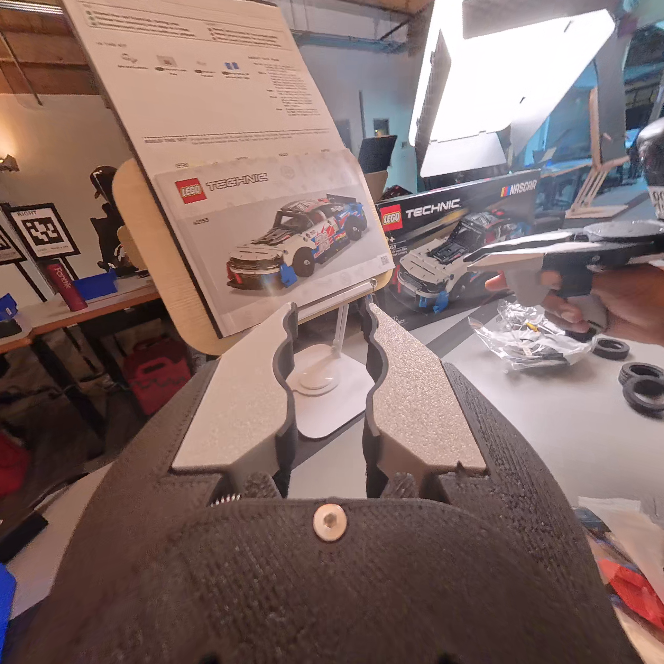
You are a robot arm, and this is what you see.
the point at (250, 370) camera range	90 mm
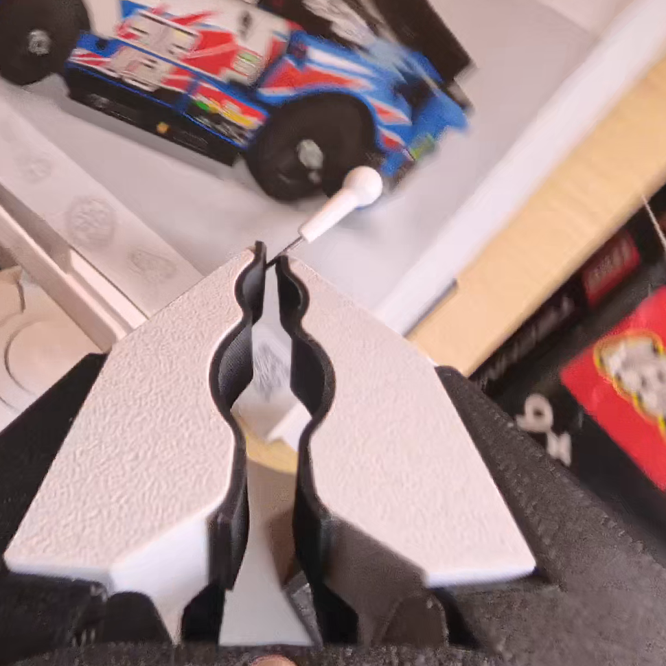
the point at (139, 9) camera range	157 mm
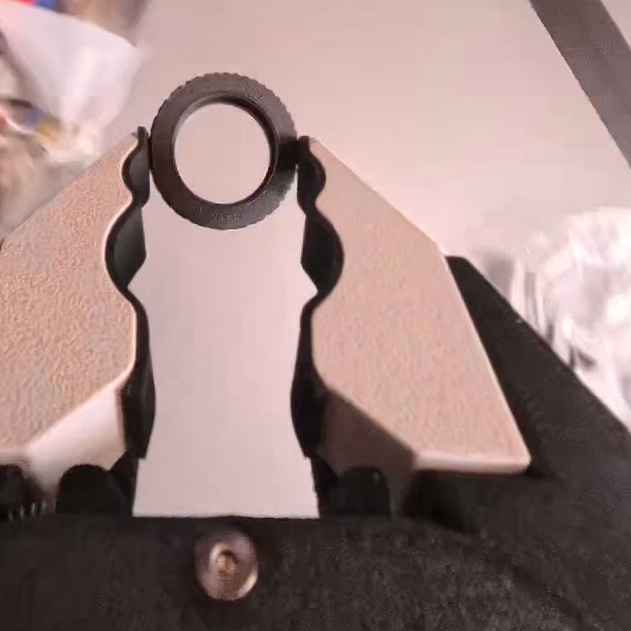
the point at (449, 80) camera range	286 mm
